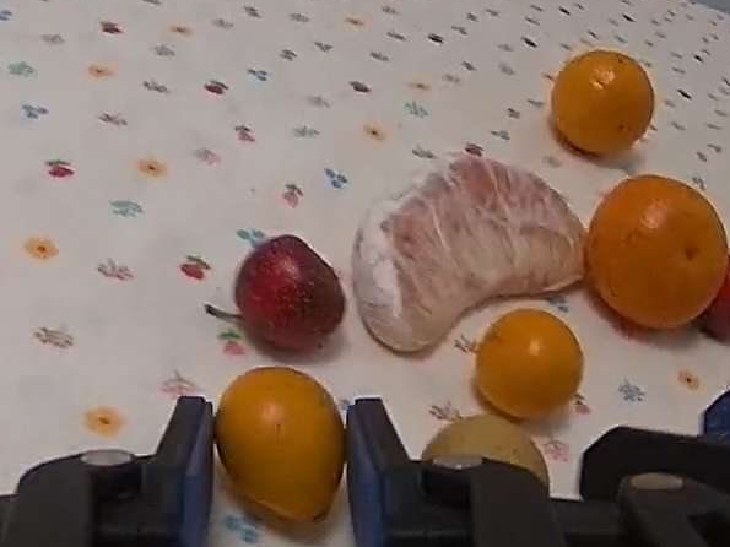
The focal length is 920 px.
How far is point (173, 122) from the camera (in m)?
0.27
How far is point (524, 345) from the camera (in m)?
0.20
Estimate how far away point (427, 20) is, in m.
0.39
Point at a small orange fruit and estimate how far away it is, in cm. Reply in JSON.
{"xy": [604, 101], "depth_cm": 31.3}
